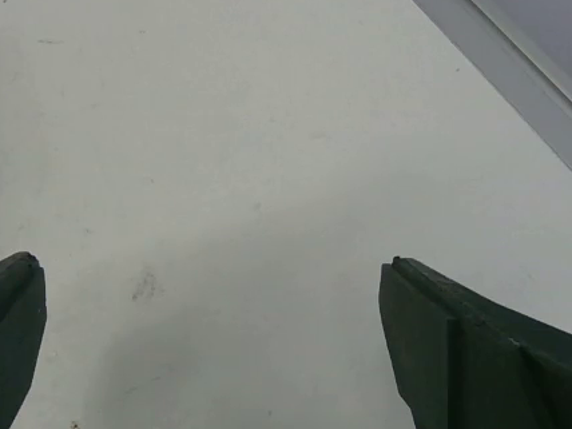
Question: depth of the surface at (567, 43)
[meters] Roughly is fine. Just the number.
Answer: 0.32

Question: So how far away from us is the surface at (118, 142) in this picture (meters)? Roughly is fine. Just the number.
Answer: 0.24

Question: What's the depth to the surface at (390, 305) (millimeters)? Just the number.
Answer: 149

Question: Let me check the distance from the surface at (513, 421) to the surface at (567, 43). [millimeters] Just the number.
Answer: 287

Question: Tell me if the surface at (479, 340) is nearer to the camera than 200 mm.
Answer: Yep.

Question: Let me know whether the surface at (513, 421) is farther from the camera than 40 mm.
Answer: Yep.

